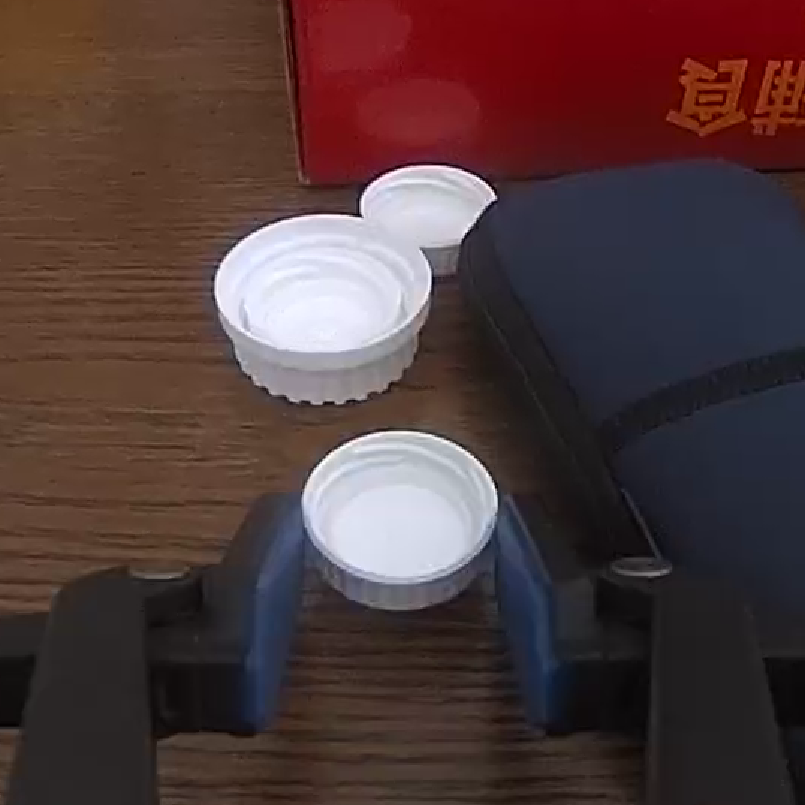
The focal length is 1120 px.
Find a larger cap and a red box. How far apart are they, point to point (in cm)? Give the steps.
Larger cap: pixel (323, 302), depth ≈ 21.2 cm
Red box: pixel (632, 87), depth ≈ 25.1 cm
Gap across the image ≈ 8.2 cm
Depth gap = 25.1 - 21.2 = 3.9 cm
Straight-line distance = √(gap across the image² + depth gap²) = √(8.2² + 3.9²) = 9.1 cm
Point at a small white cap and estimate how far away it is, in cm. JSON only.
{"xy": [403, 516], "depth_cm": 16.3}
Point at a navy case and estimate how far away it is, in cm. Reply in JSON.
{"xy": [768, 400], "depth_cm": 17.0}
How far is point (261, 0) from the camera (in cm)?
35.3
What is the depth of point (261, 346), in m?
0.20
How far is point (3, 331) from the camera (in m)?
0.23
